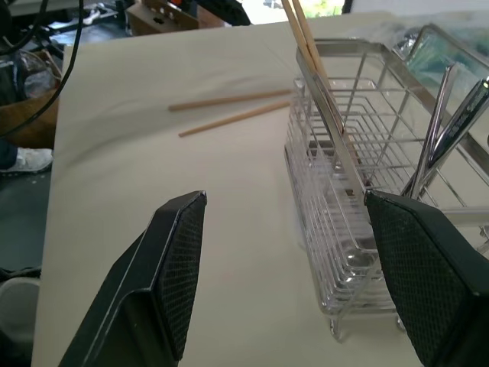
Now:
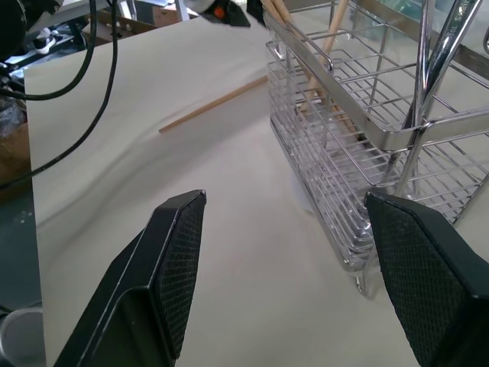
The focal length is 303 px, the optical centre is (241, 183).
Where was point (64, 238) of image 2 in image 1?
[70, 221]
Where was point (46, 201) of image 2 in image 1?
[61, 181]
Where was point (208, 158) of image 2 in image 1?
[219, 171]
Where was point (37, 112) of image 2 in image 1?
[68, 91]
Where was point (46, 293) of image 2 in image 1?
[44, 270]
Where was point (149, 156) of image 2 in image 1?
[164, 157]
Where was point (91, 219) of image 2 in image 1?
[98, 208]
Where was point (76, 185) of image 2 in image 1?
[90, 171]
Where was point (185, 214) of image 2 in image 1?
on the gripper
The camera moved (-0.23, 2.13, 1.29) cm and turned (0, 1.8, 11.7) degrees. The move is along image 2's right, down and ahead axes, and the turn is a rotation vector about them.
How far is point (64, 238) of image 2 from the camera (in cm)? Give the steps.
Match in image 1: (70, 221)
Lens distortion: small
Corrected for the turn = (70, 221) rotated by (0, -1.8, -11.7) degrees = (69, 257)
Shift in y = 257 - 238 = 19 px
Pixels from centre = 257 - 183 = 74 px
Depth = (focal length * move down - pixels from centre * move ahead) / shift = (303 * 2.13 - 74 * 1.29) / 19 = (645.39 - 95.46) / 19 = 549.93 / 19 = 28.9 cm
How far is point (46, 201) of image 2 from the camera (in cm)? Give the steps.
Match in image 1: (61, 181)
Lens distortion: small
Corrected for the turn = (61, 181) rotated by (0, -1.8, -11.7) degrees = (51, 219)
Shift in y = 219 - 201 = 18 px
Pixels from centre = 219 - 183 = 36 px
Depth = (focal length * move down - pixels from centre * move ahead) / shift = (303 * 2.13 - 36 * 1.29) / 18 = (645.39 - 46.44) / 18 = 598.95 / 18 = 33.3 cm
